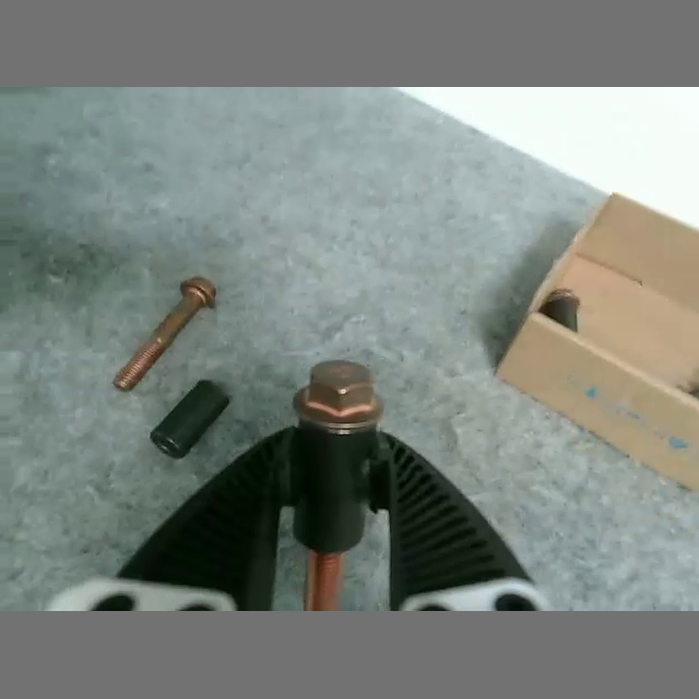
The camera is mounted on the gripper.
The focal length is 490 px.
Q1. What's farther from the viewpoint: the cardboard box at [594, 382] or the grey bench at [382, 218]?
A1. grey bench

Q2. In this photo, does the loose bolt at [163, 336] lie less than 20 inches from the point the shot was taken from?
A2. Yes.

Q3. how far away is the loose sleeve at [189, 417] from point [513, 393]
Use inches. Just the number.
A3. 6.6

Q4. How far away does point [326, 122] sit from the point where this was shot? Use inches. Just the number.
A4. 17.0

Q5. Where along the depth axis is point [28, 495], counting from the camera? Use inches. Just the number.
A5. 7.9

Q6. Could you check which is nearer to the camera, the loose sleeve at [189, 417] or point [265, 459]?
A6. point [265, 459]

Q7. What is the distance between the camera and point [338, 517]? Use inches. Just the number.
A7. 4.5

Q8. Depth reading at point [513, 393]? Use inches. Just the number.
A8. 10.6

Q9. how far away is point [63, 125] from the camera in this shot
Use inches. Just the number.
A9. 14.6

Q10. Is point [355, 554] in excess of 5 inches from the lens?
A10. Yes.

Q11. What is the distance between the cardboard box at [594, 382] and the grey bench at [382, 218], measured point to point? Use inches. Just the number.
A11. 7.4

